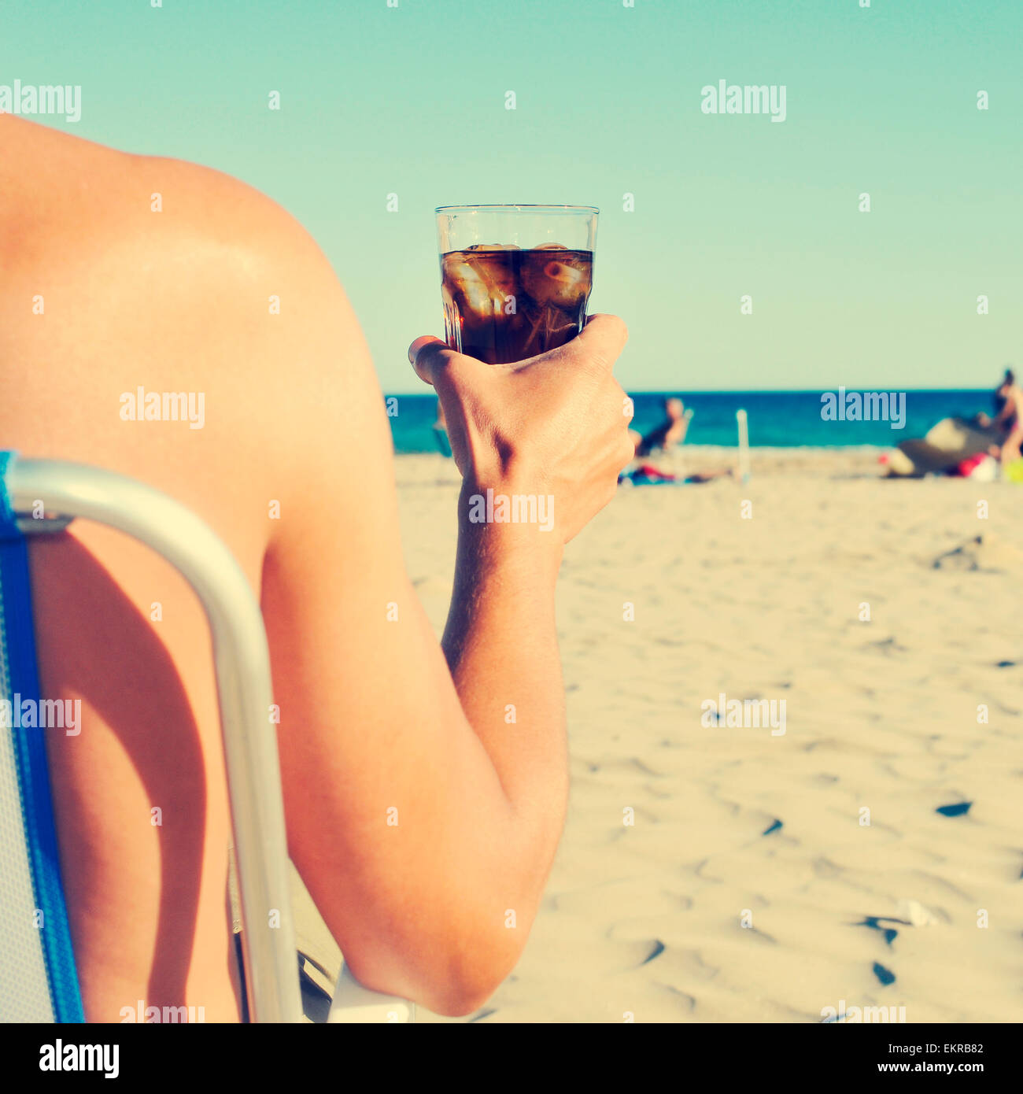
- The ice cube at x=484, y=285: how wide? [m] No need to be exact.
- I'd say 0.03 meters.
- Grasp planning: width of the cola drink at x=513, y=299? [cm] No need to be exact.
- roughly 8 centimeters
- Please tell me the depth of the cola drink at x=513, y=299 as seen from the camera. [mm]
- It's 811 millimeters away.
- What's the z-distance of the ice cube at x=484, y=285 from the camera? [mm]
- Somewhere near 821 millimeters.
